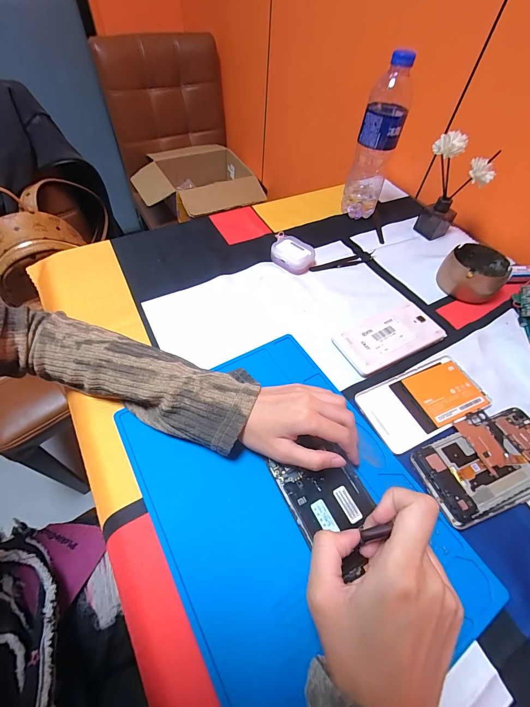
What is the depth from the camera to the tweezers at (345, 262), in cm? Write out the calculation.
Edges: (309, 268), (373, 258)
True size across the line of sight ~ 10.4 cm
Size in pixels = sqrt((373 - 309)**2 + (268 - 258)**2) = 65 px
Focal length ~ 310 px
Depth = focal length * true size / size in pixels = 310 * 10.4 / 65 = 49.6 cm
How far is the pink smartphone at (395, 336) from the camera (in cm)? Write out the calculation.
Edges: (346, 358), (429, 317)
True size across the line of sight ~ 12.3 cm
Size in pixels = sqrt((429 - 346)**2 + (358 - 317)**2) = 93 px
Depth = focal length * true size / size in pixels = 310 * 12.3 / 93 = 41.0 cm
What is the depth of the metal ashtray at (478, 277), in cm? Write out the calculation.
Edges: (436, 273), (510, 273)
True size across the line of sight ~ 11.3 cm
Size in pixels = 510 - 436 = 74 px
Depth = focal length * true size / size in pixels = 310 * 11.3 / 74 = 47.3 cm
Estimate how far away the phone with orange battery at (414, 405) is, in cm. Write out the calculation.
Edges: (371, 426), (467, 373)
True size across the line of sight ~ 12.6 cm
Size in pixels = sqrt((467 - 371)**2 + (426 - 373)**2) = 110 px
Depth = focal length * true size / size in pixels = 310 * 12.6 / 110 = 35.5 cm
